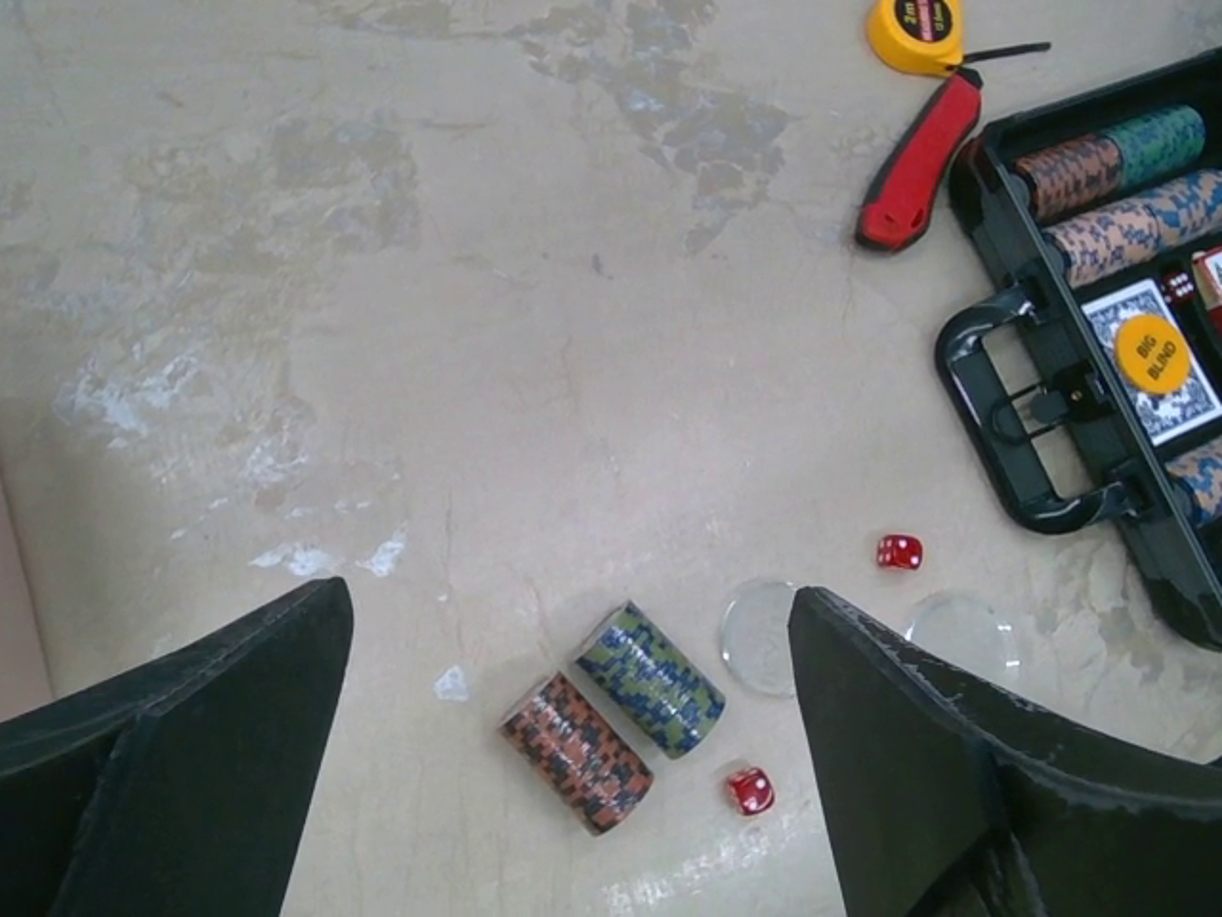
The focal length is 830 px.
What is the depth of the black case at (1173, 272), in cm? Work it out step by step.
Real size: about 33.9 cm
Edge pixels: (1173, 65), (1173, 627)
Apparent size = 627 - 65 = 562 px
Distance = focal length * real size / apparent size = 830 * 33.9 / 562 = 50.1 cm
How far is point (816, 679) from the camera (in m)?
0.13
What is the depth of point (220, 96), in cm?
43.6
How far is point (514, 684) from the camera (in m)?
0.40
